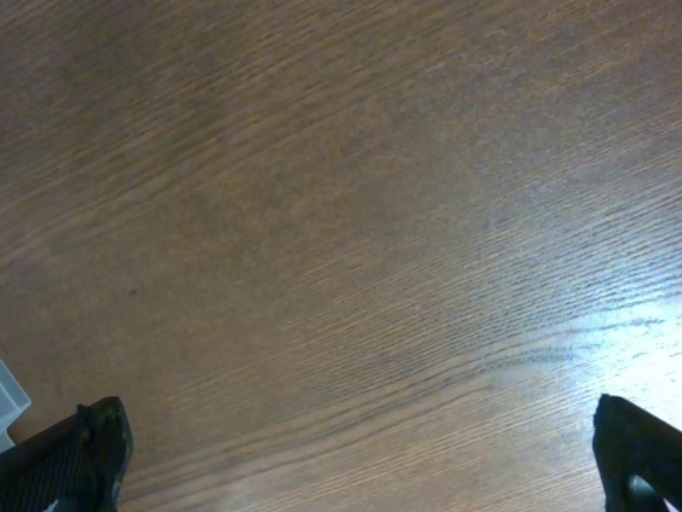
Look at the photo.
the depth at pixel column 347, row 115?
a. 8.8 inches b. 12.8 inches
a
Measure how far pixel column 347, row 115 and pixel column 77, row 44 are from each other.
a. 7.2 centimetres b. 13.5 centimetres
b
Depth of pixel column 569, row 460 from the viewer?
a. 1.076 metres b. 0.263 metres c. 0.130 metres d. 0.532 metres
b
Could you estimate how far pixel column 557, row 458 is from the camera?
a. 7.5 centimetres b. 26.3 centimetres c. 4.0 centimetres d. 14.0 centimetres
b
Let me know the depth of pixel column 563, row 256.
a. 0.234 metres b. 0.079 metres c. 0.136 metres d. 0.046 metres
a
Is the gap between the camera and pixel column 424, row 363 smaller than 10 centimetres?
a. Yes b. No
b
